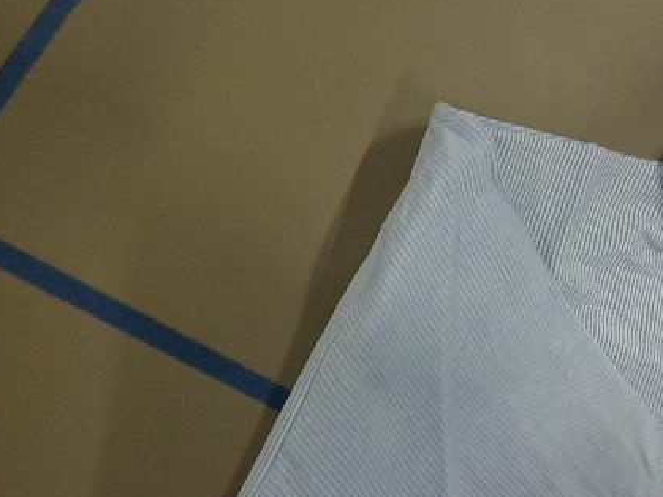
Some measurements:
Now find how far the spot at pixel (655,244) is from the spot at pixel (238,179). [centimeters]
23.1 cm
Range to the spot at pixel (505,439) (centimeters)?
34.9 cm
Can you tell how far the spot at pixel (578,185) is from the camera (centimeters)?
38.7 cm
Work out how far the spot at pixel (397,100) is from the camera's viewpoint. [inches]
14.4 in
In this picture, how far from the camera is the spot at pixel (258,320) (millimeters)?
326 mm
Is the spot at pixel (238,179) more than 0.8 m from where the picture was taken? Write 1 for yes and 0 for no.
0
